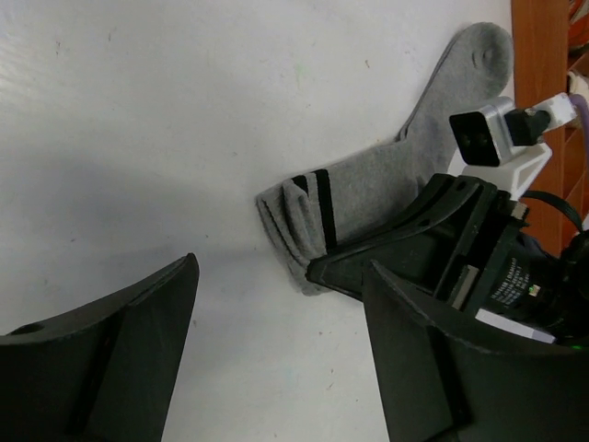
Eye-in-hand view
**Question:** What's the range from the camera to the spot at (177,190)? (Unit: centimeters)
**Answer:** about 18.4 centimeters

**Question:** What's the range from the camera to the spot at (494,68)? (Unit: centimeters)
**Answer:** about 33.0 centimeters

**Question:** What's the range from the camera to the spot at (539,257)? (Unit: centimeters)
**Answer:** about 23.5 centimeters

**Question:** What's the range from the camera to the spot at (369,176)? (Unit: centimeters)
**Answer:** about 26.8 centimeters

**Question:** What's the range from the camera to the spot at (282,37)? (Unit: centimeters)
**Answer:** about 20.5 centimeters

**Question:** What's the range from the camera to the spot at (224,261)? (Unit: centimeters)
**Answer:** about 21.0 centimeters

